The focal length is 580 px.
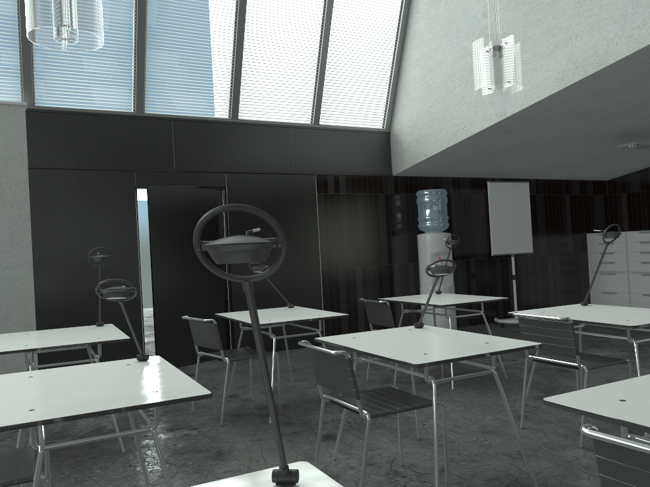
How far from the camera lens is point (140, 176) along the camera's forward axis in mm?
5860

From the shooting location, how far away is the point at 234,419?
12.9 feet

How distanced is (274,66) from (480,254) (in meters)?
3.67

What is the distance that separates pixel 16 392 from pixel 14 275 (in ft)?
11.2

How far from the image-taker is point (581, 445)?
10.2 feet

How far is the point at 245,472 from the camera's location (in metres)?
3.01

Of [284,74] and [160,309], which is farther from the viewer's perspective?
[284,74]

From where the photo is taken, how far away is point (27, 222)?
5182 millimetres

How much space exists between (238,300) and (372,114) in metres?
2.77

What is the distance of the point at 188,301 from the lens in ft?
19.5

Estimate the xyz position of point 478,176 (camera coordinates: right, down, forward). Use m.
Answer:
(2.05, -0.90, 7.80)

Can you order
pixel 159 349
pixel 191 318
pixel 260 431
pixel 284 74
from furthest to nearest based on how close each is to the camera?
pixel 284 74 > pixel 159 349 > pixel 191 318 > pixel 260 431

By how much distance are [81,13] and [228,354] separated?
233 cm

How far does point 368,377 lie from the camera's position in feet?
16.0

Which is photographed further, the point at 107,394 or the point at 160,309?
the point at 160,309

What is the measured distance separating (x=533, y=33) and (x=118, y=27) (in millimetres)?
3880

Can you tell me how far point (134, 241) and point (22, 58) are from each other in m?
1.92

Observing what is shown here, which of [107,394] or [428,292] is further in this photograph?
[428,292]

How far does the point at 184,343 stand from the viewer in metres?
5.88

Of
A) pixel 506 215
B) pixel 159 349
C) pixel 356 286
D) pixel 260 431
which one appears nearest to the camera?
pixel 260 431

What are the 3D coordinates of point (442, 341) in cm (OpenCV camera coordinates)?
(56, 47, 277)

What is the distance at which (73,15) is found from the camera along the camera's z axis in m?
2.88

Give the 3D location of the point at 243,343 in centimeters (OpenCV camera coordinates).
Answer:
(-87, 108, 631)
